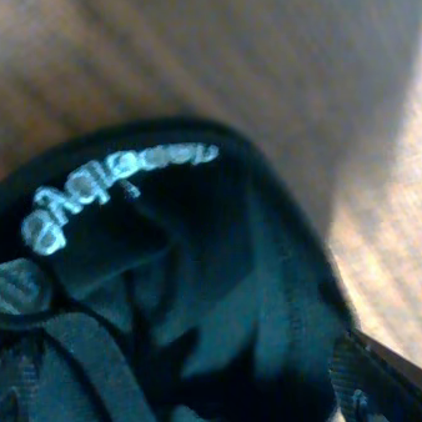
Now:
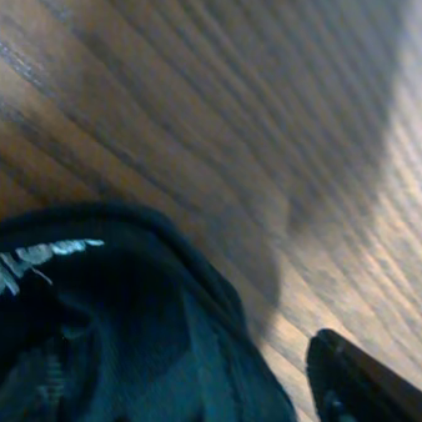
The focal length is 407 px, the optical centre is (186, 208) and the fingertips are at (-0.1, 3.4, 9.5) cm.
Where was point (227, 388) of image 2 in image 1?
[285, 309]
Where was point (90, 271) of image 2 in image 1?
[173, 187]
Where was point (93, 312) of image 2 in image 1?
[173, 228]
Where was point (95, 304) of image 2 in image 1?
[176, 220]
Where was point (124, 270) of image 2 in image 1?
[203, 188]
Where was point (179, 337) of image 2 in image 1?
[242, 260]
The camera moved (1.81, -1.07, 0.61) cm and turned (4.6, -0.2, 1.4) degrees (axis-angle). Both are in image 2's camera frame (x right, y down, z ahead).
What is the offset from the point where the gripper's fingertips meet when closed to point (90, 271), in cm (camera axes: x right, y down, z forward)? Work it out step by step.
In image 1: (173, 187)
Lens distortion: small
Corrected for the turn = (173, 187) rotated by (-4.6, 0.2, -1.4) degrees = (174, 220)
Disparity in x = 174 - 90 = 84 px
Pixels from centre = 174 - 186 = -12 px
Depth = (focal length · move right - pixels from centre · move ahead) / disparity = (407 · 1.81 - (-12) · 0.61) / 84 = (736.67 - (-7.32)) / 84 = 743.99 / 84 = 8.9 cm
Right of the camera = (x - centre x) · depth / focal length = (90 - 186) · 8.9 / 407 = -2.1 cm
Down from the camera = (y - centre y) · depth / focal length = (271 - 208) · 8.9 / 407 = 1.4 cm
Offset = (right, down, depth) - fingertips = (-2.1, 1.4, 8.9) - (-0.1, 3.4, 9.5) = (-2.0, -2.0, -0.6) cm
Between the fingers? no
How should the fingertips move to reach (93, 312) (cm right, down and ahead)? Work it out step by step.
In image 1: (173, 228)
Lens distortion: small
Corrected for the turn = (173, 228) rotated by (-4.6, 0.2, -1.4) degrees = (175, 261)
Disparity in x = 175 - 93 = 82 px
Pixels from centre = 175 - 186 = -11 px
Depth = (focal length · move right - pixels from centre · move ahead) / disparity = (407 · 1.81 - (-11) · 0.61) / 82 = (736.67 - (-6.71)) / 82 = 743.38 / 82 = 9.1 cm
Right of the camera = (x - centre x) · depth / focal length = (93 - 186) · 9.1 / 407 = -2.1 cm
Down from the camera = (y - centre y) · depth / focal length = (312 - 208) · 9.1 / 407 = 2.3 cm
Offset = (right, down, depth) - fingertips = (-2.1, 2.3, 9.1) - (-0.1, 3.4, 9.5) = (-2.0, -1.1, -0.4) cm
Between the fingers? maybe
